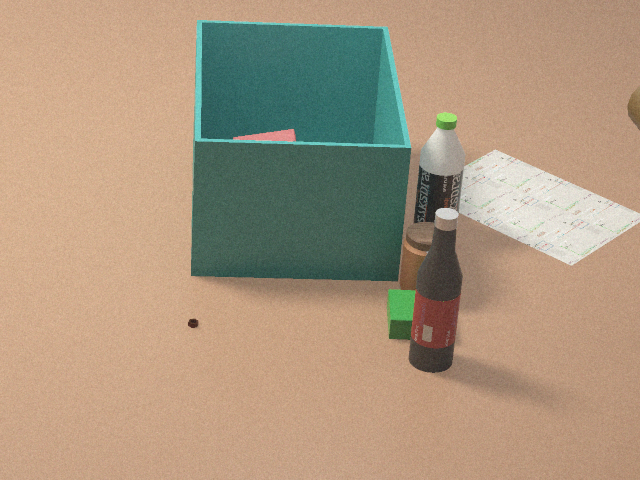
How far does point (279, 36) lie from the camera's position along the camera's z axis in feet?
9.478

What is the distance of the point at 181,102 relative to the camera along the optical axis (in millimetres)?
3113

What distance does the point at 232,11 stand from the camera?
11.299 feet

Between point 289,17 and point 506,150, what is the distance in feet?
1.978

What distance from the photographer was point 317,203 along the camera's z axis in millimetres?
2596

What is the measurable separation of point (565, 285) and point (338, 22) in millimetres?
936

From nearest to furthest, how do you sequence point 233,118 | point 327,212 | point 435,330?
point 435,330 → point 327,212 → point 233,118

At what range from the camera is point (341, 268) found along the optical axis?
2654mm

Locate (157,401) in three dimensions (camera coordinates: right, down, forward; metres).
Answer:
(-0.210, 0.209, 2.385)

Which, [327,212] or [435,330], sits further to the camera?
[327,212]

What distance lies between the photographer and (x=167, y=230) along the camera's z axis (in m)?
2.753

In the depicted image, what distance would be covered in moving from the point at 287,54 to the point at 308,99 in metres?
0.087

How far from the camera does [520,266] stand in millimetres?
2727

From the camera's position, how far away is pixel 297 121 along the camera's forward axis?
2.968 m

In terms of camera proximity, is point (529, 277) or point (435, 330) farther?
point (529, 277)

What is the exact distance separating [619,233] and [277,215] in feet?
1.861

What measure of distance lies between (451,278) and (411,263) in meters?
0.196

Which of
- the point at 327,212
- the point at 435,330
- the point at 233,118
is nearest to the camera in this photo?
the point at 435,330

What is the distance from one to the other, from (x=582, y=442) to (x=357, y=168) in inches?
19.77

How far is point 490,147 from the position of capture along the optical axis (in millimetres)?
3043

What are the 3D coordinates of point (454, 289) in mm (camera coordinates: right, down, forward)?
(177, 65, 2417)

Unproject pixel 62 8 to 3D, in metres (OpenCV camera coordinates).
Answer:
(-0.476, -0.428, 3.408)
